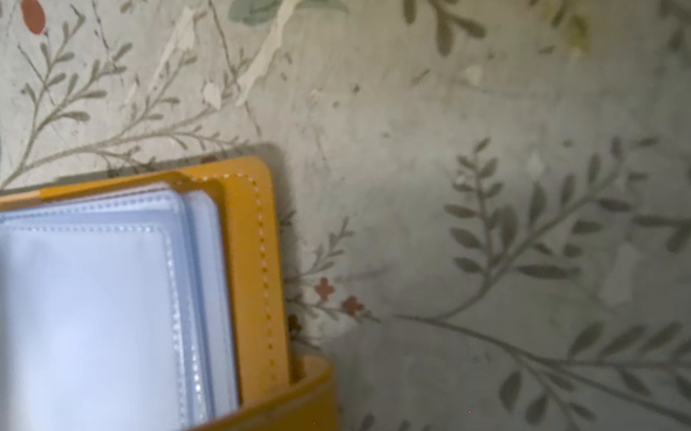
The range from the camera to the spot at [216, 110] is 9.3 cm.
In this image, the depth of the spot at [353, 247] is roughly 9.2 cm.
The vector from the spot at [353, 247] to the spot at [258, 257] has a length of 1.9 cm.
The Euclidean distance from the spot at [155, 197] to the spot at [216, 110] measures 2.3 cm.
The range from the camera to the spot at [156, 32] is 9.3 cm.
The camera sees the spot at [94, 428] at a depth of 8.7 cm.
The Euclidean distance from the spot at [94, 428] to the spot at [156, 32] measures 8.6 cm.
